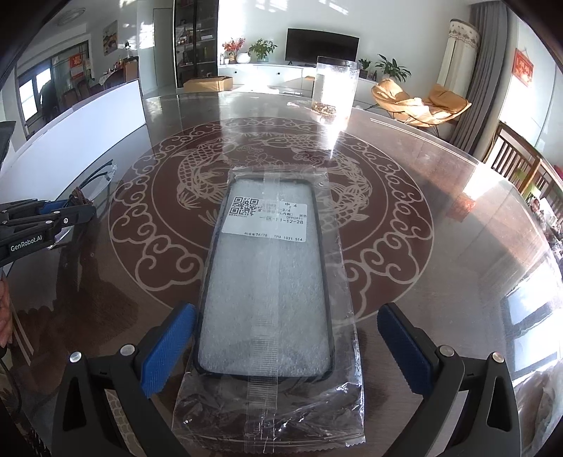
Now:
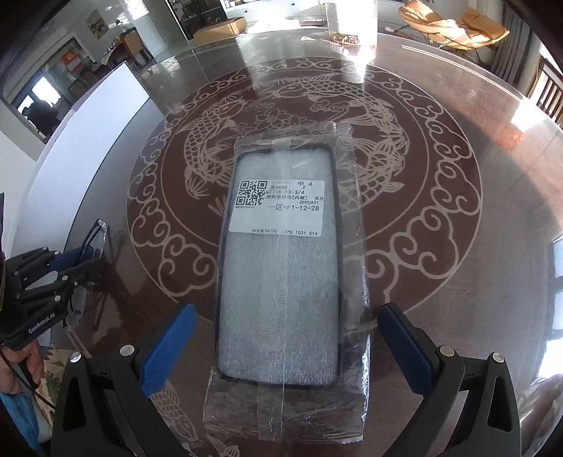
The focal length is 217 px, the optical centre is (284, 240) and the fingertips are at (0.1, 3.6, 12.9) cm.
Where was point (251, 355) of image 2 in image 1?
[237, 346]
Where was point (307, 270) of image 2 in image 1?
[294, 267]
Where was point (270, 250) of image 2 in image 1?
[261, 249]
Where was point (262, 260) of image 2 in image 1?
[253, 256]
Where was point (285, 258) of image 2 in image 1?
[274, 257]
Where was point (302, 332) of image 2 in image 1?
[293, 320]
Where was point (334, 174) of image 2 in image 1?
[315, 202]
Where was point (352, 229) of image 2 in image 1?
[329, 243]
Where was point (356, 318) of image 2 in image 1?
[340, 314]
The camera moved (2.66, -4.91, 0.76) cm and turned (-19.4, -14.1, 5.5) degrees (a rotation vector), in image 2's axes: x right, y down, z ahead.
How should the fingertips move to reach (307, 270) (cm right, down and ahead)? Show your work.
In image 1: (294, 267)
Lens distortion: small
Without the rotation = (294, 267) rotated by (19.4, 14.1, -5.5) degrees = (349, 188)
Parallax in y = 188 - 270 = -82 px
Pixels from centre = 188 - 240 = -52 px
Depth = (focal length * move down - pixels from centre * move ahead) / parallax = (217 * (-4.91) - (-52) * 0.76) / (-82) = (-1065.47 - (-39.52)) / (-82) = -1025.95 / (-82) = 12.5 cm
Right of the camera = (x - centre x) * depth / focal length = (307 - 284) * 12.5 / 217 = 1.3 cm
Down from the camera = (y - centre y) * depth / focal length = (270 - 240) * 12.5 / 217 = 1.7 cm
From the fingertips = (right, down, depth) - fingertips = (1.3, 1.7, 12.5) - (0.1, 3.6, 12.9) = (1.2, -1.9, -0.4) cm
Between the fingers? no
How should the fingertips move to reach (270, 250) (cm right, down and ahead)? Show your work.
In image 1: (261, 249)
Lens distortion: small
Without the rotation = (261, 249) rotated by (19.4, 14.1, -5.5) degrees = (313, 173)
Parallax in y = 173 - 250 = -77 px
Pixels from centre = 173 - 240 = -67 px
Depth = (focal length * move down - pixels from centre * move ahead) / parallax = (217 * (-4.91) - (-67) * 0.76) / (-77) = (-1065.47 - (-50.92)) / (-77) = -1014.55 / (-77) = 13.2 cm
Right of the camera = (x - centre x) * depth / focal length = (270 - 284) * 13.2 / 217 = -0.9 cm
Down from the camera = (y - centre y) * depth / focal length = (250 - 240) * 13.2 / 217 = 0.6 cm
From the fingertips = (right, down, depth) - fingertips = (-0.9, 0.6, 13.2) - (0.1, 3.6, 12.9) = (-1.0, -3.0, 0.3) cm
Between the fingers? no
